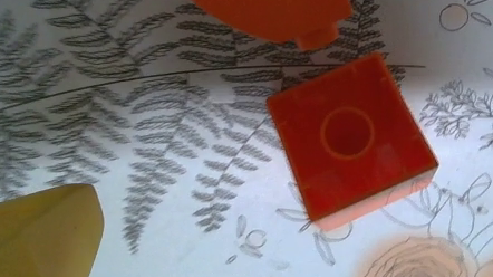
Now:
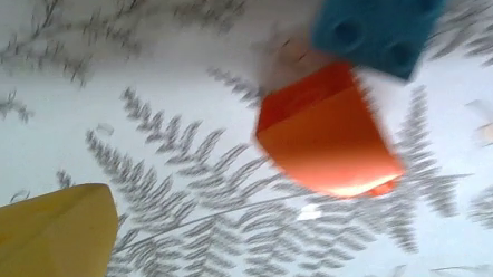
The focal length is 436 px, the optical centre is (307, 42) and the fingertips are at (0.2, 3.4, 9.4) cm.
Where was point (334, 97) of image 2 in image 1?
out of view
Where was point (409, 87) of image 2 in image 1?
out of view
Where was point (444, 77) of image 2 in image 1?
out of view
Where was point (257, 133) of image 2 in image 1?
out of view
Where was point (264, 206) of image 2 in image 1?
[163, 80]
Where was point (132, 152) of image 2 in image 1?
out of view
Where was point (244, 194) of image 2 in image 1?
[137, 62]
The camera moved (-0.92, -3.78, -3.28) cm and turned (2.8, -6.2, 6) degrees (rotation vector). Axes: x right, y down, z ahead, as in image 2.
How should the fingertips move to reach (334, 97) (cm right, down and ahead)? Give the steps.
Same point in image 1: out of view, so can't triangulate
Depth: about 11.2 cm
Right of the camera = (x - centre x) * depth / focal length = (334 - 307) * 11.2 / 436 = 0.7 cm
Down from the camera = (y - centre y) * depth / focal length = (97 - 42) * 11.2 / 436 = 1.4 cm
Offset = (right, down, depth) - fingertips = (0.7, 1.4, 11.2) - (0.2, 3.4, 9.4) = (0.5, -2.0, 1.8) cm
Between the fingers? no
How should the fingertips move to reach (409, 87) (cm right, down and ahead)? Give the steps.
Same point in image 1: out of view, so can't triangulate
Depth: about 14.5 cm
Right of the camera = (x - centre x) * depth / focal length = (409 - 307) * 14.5 / 436 = 3.4 cm
Down from the camera = (y - centre y) * depth / focal length = (87 - 42) * 14.5 / 436 = 1.5 cm
Offset = (right, down, depth) - fingertips = (3.4, 1.5, 14.5) - (0.2, 3.4, 9.4) = (3.2, -1.9, 5.1) cm
Between the fingers? no
